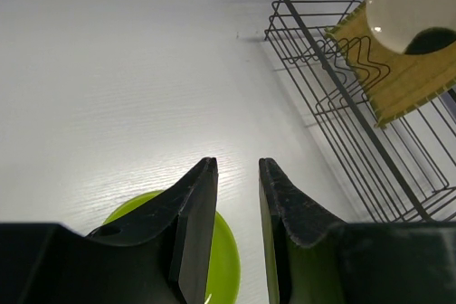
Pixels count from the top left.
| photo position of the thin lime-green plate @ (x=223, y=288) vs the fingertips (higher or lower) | lower |
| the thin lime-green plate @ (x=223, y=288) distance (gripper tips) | 25.5 centimetres |
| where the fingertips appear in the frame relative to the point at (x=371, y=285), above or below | above |
